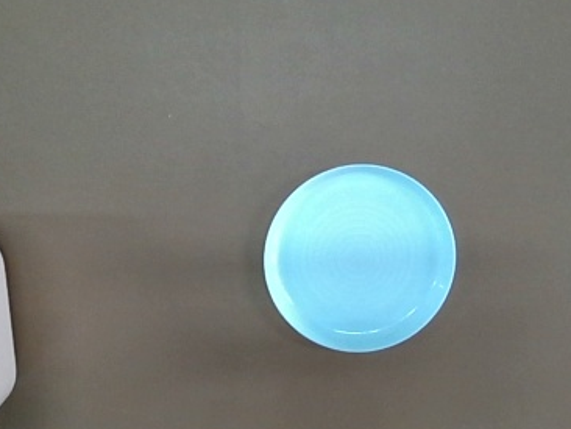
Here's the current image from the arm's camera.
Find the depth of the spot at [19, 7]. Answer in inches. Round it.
23 inches.

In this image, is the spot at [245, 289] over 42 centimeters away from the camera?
Yes.

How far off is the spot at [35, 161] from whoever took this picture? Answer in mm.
593 millimeters.

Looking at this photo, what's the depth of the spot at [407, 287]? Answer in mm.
594 millimeters.

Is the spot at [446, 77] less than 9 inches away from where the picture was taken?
No.

